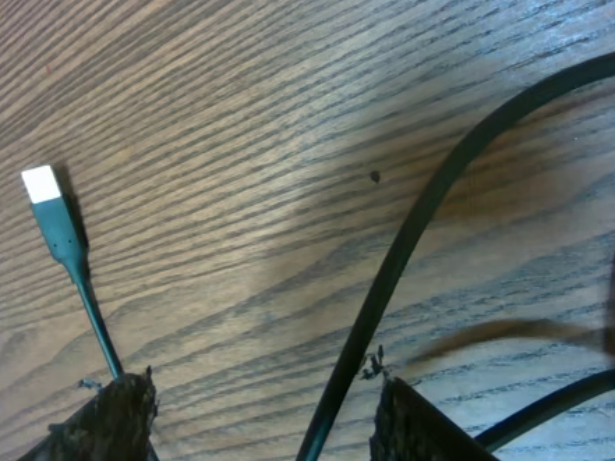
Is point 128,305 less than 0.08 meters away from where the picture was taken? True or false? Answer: False.
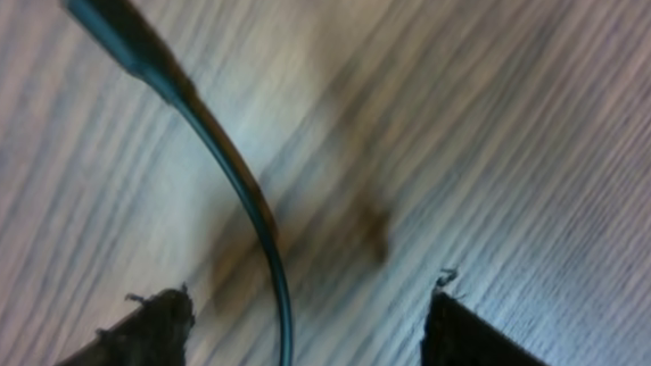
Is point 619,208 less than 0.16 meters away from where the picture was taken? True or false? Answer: True.
